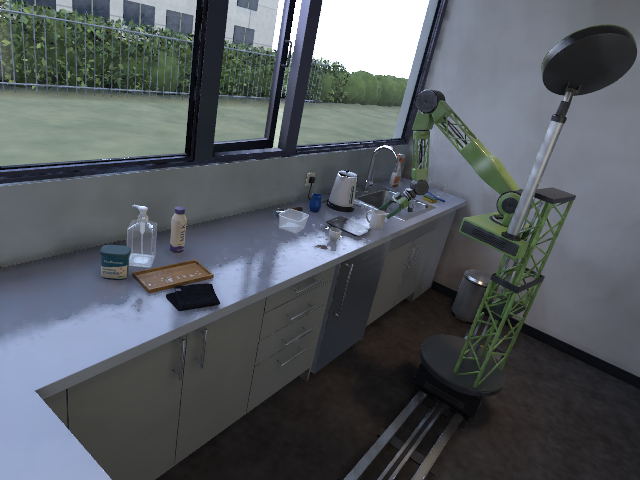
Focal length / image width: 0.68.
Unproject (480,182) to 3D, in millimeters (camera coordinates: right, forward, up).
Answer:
(1261, 3476, 452)

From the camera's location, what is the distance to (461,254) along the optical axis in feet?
12.109

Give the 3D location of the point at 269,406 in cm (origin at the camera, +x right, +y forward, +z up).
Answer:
(-26.2, 229.2, -86.2)

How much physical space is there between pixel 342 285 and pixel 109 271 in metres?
1.188

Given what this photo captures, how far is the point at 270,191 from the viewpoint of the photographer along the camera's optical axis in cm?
247.8

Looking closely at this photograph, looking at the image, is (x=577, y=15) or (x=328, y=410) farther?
(x=577, y=15)

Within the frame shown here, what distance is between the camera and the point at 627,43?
1605 mm

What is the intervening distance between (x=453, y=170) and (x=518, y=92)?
0.726 m

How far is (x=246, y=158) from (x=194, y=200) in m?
0.368

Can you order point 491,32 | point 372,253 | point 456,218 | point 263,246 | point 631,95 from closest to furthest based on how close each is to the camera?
point 263,246
point 372,253
point 631,95
point 491,32
point 456,218

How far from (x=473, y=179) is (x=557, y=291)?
1.049m

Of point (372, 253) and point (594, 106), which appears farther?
point (594, 106)

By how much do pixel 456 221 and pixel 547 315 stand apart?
0.992m

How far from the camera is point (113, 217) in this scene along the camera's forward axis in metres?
1.748

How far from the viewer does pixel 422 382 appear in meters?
2.539

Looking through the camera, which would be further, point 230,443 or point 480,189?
point 480,189

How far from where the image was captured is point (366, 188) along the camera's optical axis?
3.176 meters

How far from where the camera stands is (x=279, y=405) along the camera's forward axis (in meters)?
2.312

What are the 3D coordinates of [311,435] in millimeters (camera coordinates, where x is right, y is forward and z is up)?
(-42, 2176, -961)

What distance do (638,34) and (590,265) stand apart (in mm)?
1509

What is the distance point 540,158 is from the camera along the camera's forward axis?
1.897m

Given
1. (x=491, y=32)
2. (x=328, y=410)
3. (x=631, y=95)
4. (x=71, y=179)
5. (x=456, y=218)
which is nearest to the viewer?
(x=71, y=179)

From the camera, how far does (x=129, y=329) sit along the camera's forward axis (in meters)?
1.327
